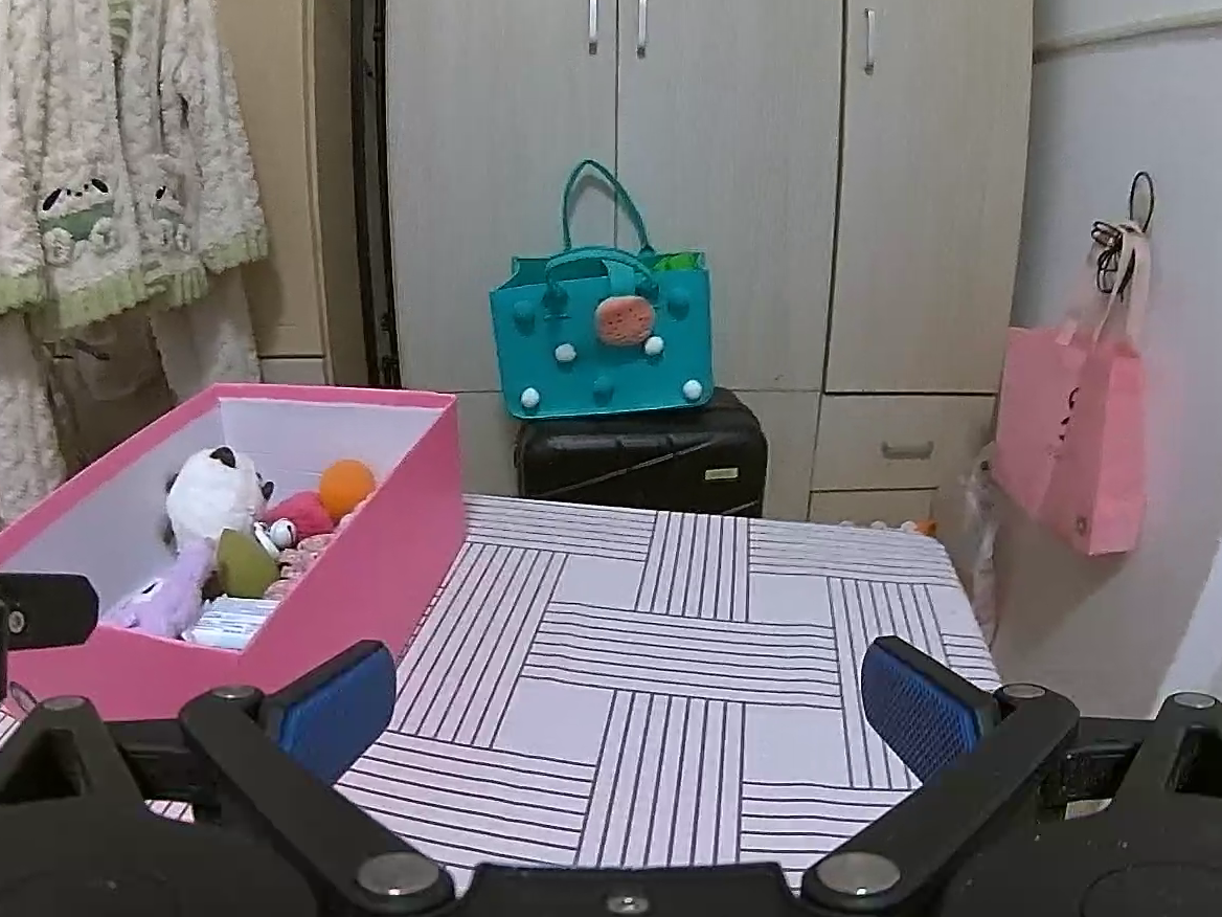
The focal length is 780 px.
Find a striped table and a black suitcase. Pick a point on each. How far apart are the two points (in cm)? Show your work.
Striped table: at (672, 691), depth: about 41.9 cm
Black suitcase: at (640, 455), depth: about 107.6 cm
Difference across the image: about 14.4 cm
Depth difference = 107.6 - 41.9 = 65.7 cm
Straight-line distance = sqrt(difference across the image^2 + depth difference^2) = sqrt(14.4^2 + 65.7^2) = 67.3 cm
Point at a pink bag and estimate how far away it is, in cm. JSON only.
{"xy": [1075, 429], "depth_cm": 93.7}
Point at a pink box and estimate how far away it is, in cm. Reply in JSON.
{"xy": [368, 555], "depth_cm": 37.7}
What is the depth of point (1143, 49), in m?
0.78
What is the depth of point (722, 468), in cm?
109.7
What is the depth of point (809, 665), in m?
0.44
